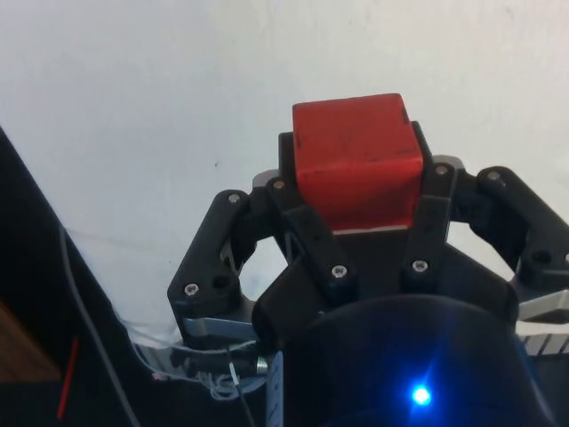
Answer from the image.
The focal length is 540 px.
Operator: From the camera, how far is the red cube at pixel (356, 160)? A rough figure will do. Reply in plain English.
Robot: The red cube at pixel (356, 160) is at a depth of 18 cm.
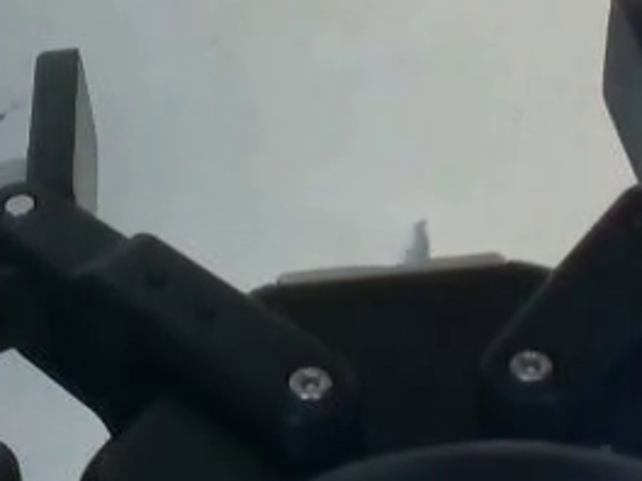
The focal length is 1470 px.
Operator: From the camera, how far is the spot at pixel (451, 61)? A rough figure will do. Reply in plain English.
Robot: The spot at pixel (451, 61) is at a depth of 50 cm.
